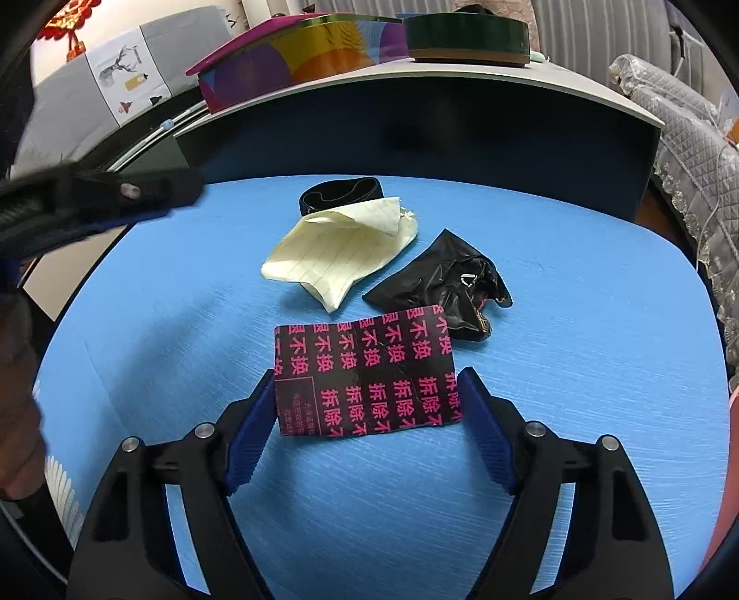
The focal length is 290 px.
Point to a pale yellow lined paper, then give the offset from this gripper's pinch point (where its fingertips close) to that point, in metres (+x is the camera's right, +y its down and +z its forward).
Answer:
[336,254], offset (-0.019, -0.063, 0.024)

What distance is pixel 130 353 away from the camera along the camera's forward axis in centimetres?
17.2

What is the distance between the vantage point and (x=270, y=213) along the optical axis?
0.802ft

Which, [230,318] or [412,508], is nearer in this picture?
[412,508]

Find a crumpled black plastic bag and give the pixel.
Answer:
[439, 281]

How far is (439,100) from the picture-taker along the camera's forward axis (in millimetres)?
171

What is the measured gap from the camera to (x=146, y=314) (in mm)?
197

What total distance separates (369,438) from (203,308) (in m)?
0.152

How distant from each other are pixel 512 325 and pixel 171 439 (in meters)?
0.203

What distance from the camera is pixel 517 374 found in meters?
0.116

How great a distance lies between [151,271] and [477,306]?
31.2 cm

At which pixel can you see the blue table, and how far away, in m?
(578, 322), 0.123 m

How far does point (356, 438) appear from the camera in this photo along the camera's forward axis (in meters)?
0.114

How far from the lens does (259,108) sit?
23.3 centimetres

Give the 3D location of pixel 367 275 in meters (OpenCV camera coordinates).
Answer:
(-0.001, -0.016, 0.164)

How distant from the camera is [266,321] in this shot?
165 mm

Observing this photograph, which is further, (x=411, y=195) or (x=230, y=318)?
(x=411, y=195)

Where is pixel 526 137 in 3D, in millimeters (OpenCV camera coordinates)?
(118, -124, 163)

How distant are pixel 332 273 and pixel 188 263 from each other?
0.552 feet

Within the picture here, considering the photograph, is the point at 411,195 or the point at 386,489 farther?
the point at 411,195

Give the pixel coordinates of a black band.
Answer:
(342, 195)
